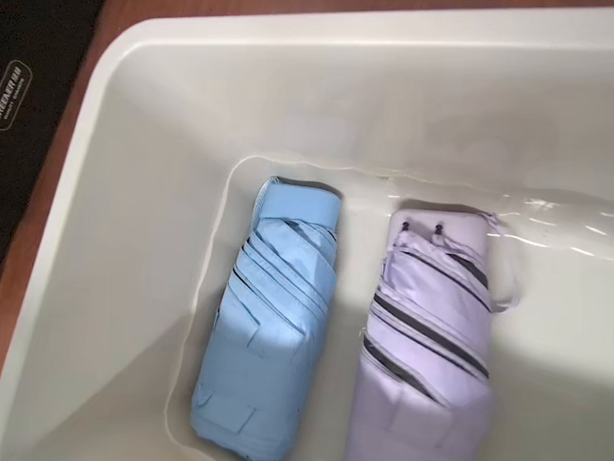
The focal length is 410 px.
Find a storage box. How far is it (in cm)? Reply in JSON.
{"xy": [353, 22], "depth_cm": 14.6}
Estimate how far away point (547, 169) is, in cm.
17.8
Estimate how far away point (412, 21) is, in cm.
13.7
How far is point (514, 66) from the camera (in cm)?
13.1
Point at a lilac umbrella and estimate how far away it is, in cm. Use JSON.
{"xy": [423, 386], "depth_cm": 20.6}
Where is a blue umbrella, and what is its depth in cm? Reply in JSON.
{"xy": [270, 336], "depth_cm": 24.6}
